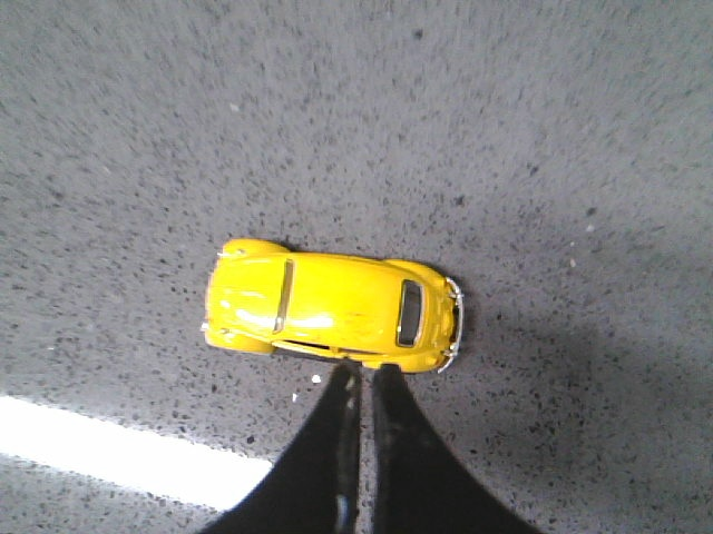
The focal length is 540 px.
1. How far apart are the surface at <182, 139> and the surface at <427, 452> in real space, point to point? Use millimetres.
Close to 228mm.
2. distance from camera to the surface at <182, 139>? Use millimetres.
It's 267mm away.
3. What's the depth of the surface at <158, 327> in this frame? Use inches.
Approximately 9.7in.
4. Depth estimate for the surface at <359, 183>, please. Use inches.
10.2in.
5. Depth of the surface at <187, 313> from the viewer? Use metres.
Its depth is about 0.248m.
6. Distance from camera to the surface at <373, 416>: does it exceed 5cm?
yes
